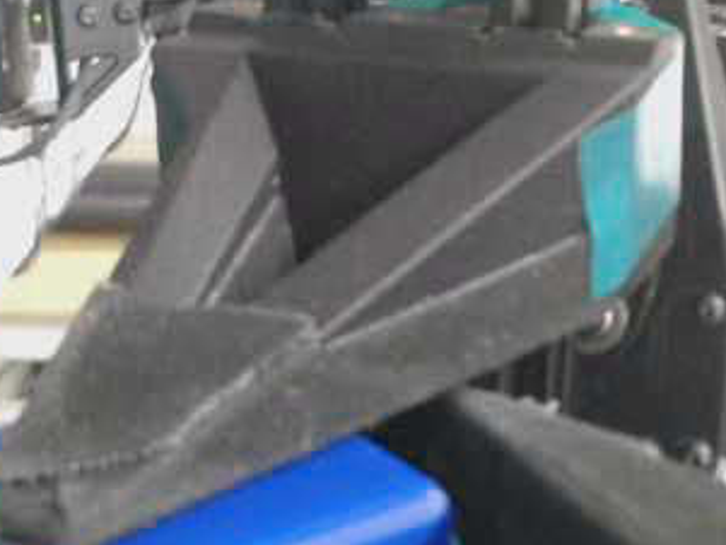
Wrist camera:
The surface at <461, 495> or the surface at <580, 362>: which one is nearer the camera? Return JSON.
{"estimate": "surface at <461, 495>"}
Is the surface at <83, 273> or is the surface at <114, 307> the farther one from the camera? Return JSON.
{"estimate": "surface at <83, 273>"}
If I'm looking through this camera, how far away is the surface at <719, 97> (cm)? Return JSON.
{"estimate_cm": 21.2}
Which would the camera see as farther away: the surface at <370, 510> or the surface at <719, 145>? Return JSON.
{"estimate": "surface at <719, 145>"}
